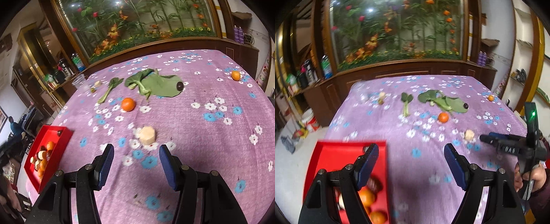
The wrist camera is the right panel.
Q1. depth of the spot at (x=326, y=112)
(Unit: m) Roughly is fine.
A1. 1.19 m.

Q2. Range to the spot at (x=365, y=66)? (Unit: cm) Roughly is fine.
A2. 112 cm.

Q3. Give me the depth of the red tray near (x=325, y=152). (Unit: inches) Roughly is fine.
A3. 9 in.

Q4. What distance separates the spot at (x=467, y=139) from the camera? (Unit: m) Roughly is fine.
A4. 0.29 m.

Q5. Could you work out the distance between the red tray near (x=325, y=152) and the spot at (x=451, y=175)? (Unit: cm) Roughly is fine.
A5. 36 cm.

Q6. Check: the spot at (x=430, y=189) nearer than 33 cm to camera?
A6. Yes.

